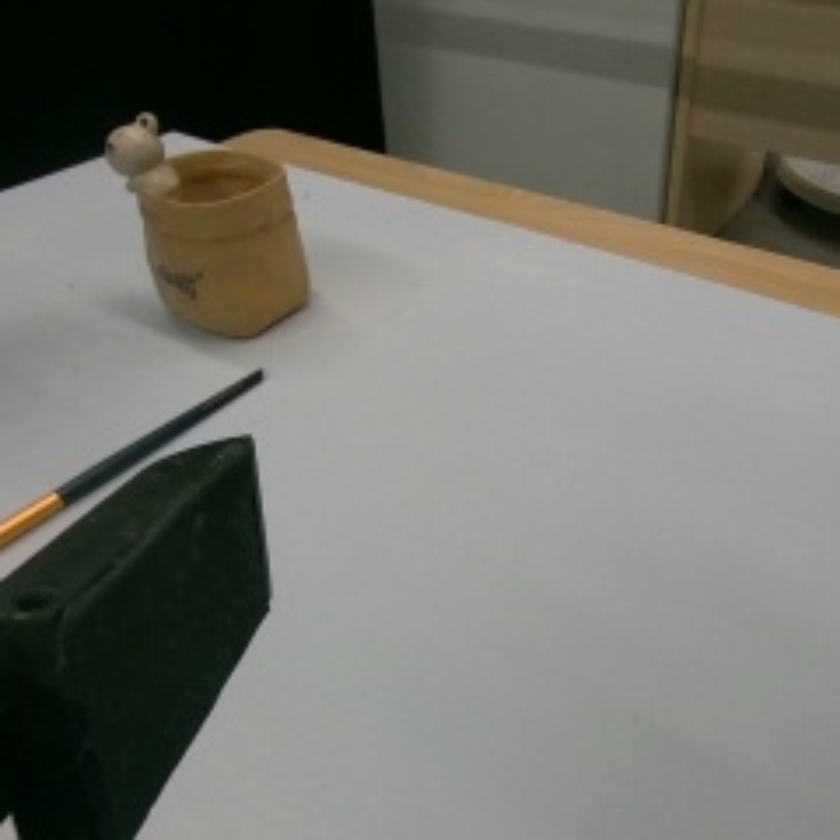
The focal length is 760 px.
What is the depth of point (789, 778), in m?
0.219
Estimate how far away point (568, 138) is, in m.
1.608
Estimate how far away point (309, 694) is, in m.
0.243
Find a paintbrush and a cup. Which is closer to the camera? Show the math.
Paintbrush: pixel (89, 474), depth ≈ 31.7 cm
Cup: pixel (222, 243), depth ≈ 36.9 cm
Depths: 31.7 < 36.9
Closer to the camera: paintbrush
